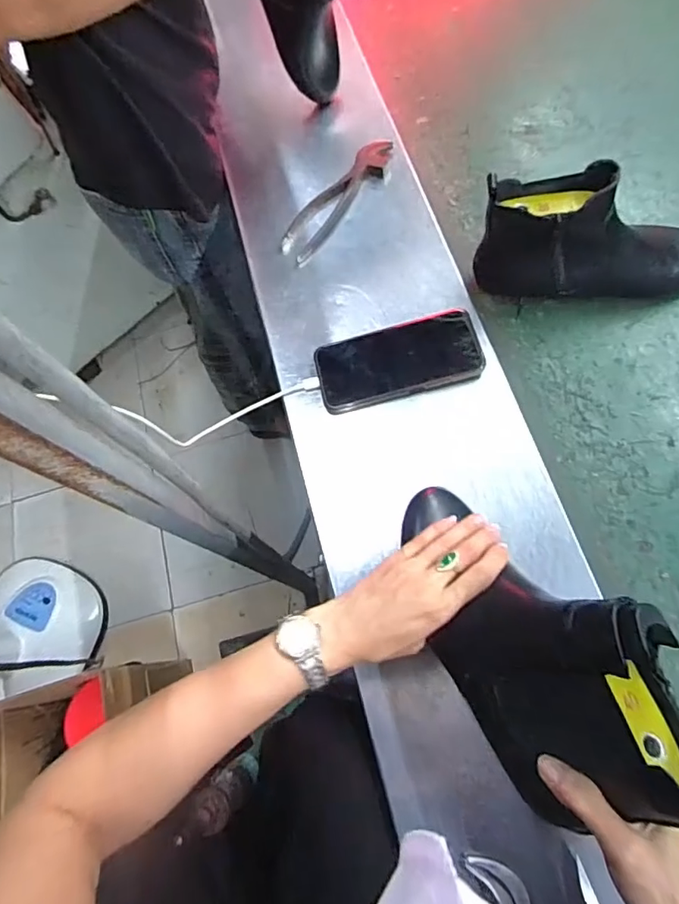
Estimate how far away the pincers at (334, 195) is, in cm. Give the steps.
Edges: (387, 140), (284, 255)
Physical span ~ 19.2 cm
Apparent span = sqrt((387 - 284)**2 + (255 - 140)**2) = 154 px
Focal length ~ 530 px
Depth = focal length * physical span / apparent span = 530 * 19.2 / 154 = 66.1 cm
